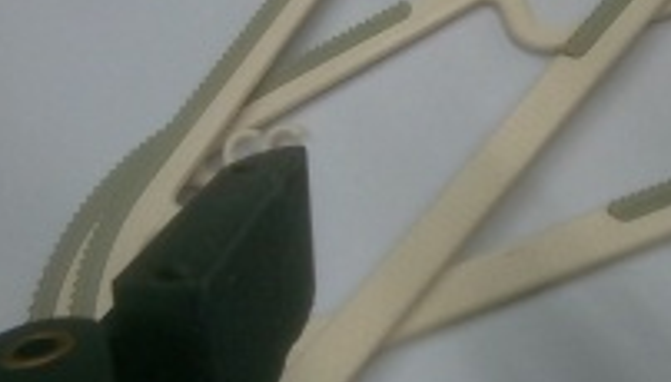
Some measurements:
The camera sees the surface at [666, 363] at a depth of 15 cm.
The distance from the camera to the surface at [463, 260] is 17 cm.
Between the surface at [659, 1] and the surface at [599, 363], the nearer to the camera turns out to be the surface at [599, 363].
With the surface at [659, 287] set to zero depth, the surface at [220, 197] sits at -6 cm.
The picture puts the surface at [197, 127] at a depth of 19 cm.
